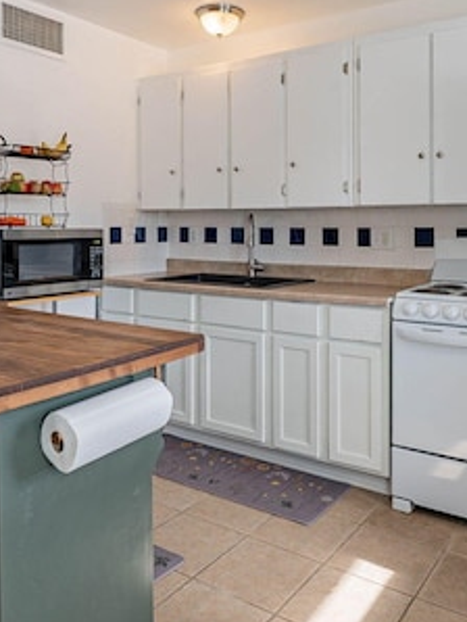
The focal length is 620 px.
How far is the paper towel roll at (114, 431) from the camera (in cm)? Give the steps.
Edges: (41, 451), (170, 392)
Actual size ≈ 30.7 cm
Size in the image = √((170 - 41)² + (451 - 392)²) = 142 px
Distance from the camera = focal length × actual size / size in the image = 620 × 30.7 / 142 = 134.0 cm
